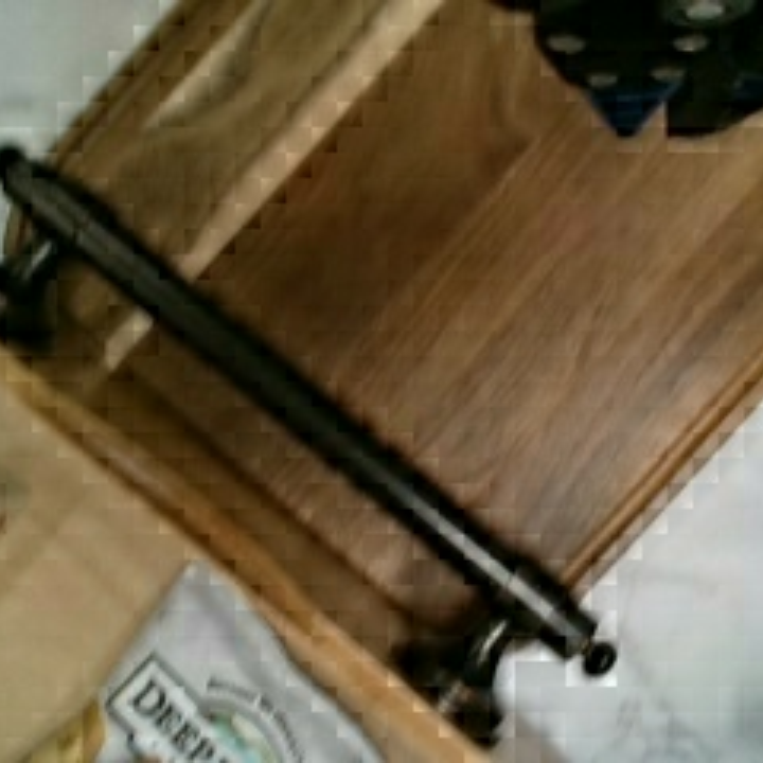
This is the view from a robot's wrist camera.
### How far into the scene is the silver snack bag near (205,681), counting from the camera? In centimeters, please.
39.2

